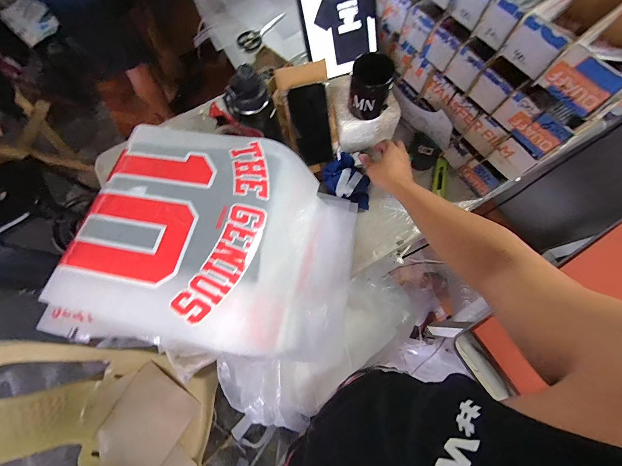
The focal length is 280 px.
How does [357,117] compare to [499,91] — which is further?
[357,117]

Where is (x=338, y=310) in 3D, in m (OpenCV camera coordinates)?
(0.060, 0.171, 0.626)

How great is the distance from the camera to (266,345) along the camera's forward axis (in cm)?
42.9

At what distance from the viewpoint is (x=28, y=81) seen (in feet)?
5.448

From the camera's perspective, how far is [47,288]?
385mm

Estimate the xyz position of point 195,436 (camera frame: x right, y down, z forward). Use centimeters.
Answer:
(-34.7, 61.0, 85.4)

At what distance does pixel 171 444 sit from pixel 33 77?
6.865 feet

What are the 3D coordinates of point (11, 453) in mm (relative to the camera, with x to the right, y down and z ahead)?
(-767, 565, 733)

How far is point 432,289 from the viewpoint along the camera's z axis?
136.0 centimetres

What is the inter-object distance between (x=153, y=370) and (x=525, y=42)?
1177mm

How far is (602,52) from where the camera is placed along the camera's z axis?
460 mm

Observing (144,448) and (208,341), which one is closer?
(208,341)

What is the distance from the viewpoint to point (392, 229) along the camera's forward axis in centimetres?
66.0

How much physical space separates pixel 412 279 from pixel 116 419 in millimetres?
1257

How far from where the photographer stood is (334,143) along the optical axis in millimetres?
644

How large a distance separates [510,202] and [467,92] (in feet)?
3.337

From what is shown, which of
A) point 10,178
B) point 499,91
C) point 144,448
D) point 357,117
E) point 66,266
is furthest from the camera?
point 10,178

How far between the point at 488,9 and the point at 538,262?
40.3cm

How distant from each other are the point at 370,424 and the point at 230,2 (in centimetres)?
120.5

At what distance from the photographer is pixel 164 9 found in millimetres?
1371

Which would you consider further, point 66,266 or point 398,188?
point 398,188

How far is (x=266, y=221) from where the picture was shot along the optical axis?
0.428 meters

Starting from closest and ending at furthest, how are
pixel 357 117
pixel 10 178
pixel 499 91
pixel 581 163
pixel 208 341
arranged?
pixel 208 341, pixel 499 91, pixel 357 117, pixel 581 163, pixel 10 178
